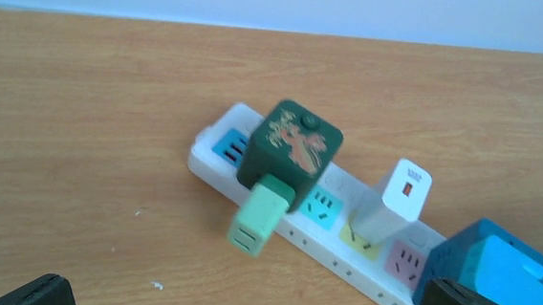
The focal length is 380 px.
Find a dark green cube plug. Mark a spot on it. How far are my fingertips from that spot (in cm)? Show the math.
Where the fingertips would meet: pixel (248, 298), depth ≈ 9.5 cm
Dark green cube plug: pixel (293, 144), depth ≈ 25.6 cm
Ahead = object depth - fingertip depth = 25.6 - 9.5 = 16.1 cm
Right of the fingertips ≈ 3.2 cm
Down from the fingertips ≈ -4.8 cm
Distance = √(ahead² + right² + down²) = √(16.1² + 3.2² + (-4.8)²) = 17.1 cm
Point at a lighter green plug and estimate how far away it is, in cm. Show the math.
Position in the image: (269, 202)
Edge pixels: (239, 249), (281, 180)
Apparent span = √((281 - 239)² + (249 - 180)²) = 81 px
True span ≈ 5.6 cm
Distance = focal length · true span / apparent span = 380 · 5.6 / 81 = 26.3 cm
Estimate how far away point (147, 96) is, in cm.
37.1
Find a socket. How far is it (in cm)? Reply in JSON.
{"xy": [321, 244], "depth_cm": 29.0}
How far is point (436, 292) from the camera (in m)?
0.088
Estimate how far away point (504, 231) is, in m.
0.250
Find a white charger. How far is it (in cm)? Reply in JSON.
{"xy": [392, 206], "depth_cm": 25.8}
